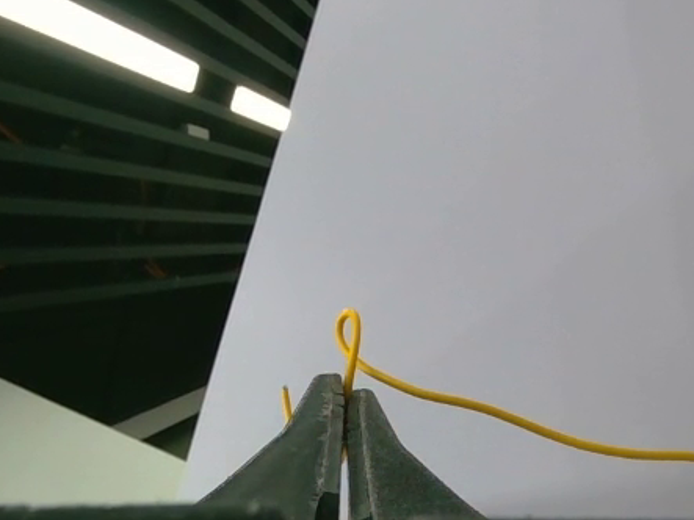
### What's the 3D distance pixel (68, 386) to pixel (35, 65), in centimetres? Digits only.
108.2

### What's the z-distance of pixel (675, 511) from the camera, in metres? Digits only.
0.645

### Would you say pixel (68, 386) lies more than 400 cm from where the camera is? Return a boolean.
false

